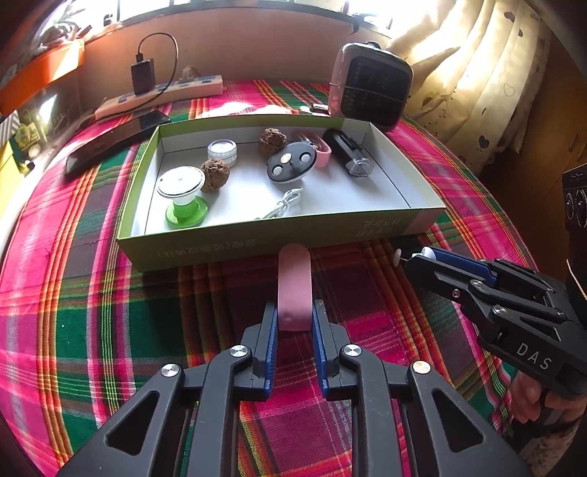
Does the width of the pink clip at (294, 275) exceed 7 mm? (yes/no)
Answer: yes
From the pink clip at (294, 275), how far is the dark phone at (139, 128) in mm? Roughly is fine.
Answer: 281 mm
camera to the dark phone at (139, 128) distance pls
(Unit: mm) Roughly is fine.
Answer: 213 mm
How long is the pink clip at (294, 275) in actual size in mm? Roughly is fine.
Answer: 48 mm
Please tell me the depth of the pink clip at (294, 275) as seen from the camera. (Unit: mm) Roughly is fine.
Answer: 118 mm
